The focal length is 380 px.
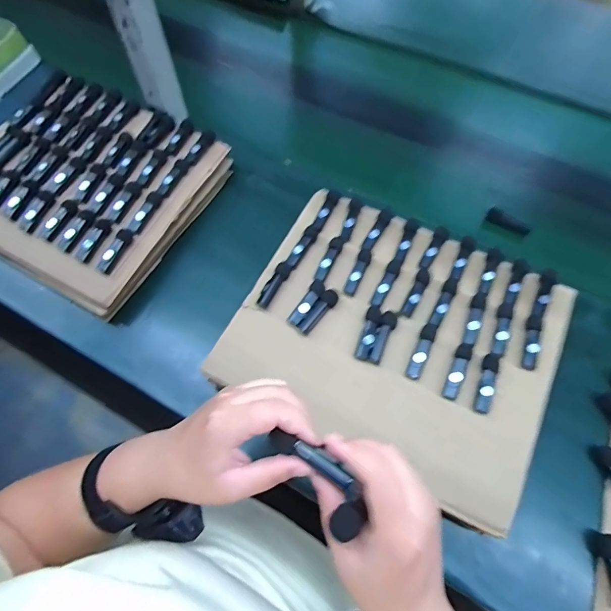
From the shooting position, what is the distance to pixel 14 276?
1.714 feet

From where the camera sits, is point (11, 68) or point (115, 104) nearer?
point (115, 104)

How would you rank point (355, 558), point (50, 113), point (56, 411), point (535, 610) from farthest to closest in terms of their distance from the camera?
point (56, 411), point (50, 113), point (535, 610), point (355, 558)

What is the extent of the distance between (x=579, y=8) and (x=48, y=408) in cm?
179.2

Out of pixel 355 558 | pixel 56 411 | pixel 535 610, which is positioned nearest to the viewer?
pixel 355 558

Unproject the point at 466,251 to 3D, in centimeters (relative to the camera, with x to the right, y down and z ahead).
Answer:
(20.3, -6.9, 47.6)

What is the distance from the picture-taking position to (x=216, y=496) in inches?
10.34

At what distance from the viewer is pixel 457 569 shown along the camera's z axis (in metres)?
0.38

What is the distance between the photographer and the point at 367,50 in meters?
0.91

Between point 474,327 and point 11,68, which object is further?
point 11,68

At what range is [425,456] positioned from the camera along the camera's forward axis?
0.37m

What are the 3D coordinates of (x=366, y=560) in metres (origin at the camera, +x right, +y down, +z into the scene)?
(0.038, 0.159, 0.235)

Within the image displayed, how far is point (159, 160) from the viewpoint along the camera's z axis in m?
0.55

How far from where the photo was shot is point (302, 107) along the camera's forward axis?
3.177ft

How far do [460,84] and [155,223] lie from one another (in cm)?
93.1

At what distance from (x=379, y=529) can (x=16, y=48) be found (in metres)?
0.94

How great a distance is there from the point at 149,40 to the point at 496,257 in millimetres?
547

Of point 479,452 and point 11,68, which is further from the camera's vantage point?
point 11,68

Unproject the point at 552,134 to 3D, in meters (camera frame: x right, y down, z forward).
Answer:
(0.665, -0.462, 1.015)

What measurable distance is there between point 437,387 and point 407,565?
21.5 centimetres

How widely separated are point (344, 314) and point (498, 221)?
11.87 inches

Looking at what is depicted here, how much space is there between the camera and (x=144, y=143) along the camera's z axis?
555 mm

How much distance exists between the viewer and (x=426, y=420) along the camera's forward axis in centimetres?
39.1
